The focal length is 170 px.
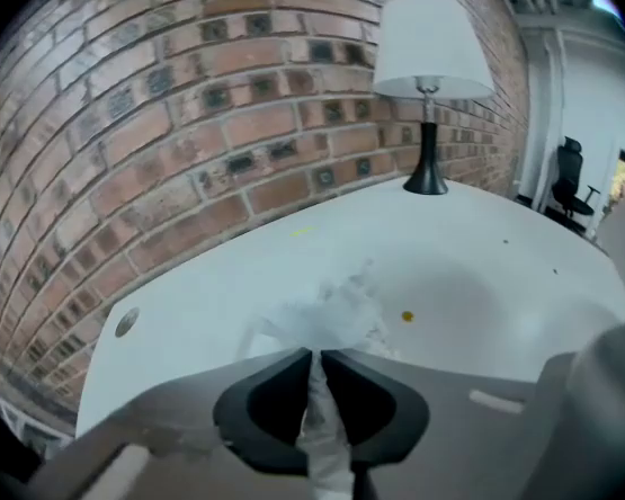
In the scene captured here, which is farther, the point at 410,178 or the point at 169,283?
the point at 410,178

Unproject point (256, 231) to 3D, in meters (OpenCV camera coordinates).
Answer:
(-0.101, -0.034, 0.299)

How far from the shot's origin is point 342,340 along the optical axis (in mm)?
117

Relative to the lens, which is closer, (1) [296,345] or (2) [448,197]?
(1) [296,345]

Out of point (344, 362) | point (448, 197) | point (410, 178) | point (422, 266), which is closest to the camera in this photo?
point (344, 362)

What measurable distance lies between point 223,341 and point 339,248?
160mm

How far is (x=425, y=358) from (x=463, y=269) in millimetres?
105

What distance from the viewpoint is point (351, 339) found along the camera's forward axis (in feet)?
0.384

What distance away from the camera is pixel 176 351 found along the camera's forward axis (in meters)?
0.125

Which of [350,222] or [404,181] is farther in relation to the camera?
[404,181]

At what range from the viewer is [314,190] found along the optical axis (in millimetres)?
333

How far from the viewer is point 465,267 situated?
0.454 feet

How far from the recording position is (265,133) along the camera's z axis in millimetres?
247

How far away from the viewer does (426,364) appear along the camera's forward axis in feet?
0.320

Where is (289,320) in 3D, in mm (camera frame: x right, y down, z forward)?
(-19, 59, 134)

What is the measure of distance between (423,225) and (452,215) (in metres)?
0.066

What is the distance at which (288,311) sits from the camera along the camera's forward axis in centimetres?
14.0

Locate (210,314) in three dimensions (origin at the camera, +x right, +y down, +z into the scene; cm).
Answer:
(-11.0, 6.8, 15.8)

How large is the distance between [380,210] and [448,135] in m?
0.492

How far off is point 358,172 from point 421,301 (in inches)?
12.42

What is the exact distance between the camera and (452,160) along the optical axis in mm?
487

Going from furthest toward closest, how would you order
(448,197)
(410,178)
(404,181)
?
(404,181) → (410,178) → (448,197)

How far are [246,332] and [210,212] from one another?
223 mm
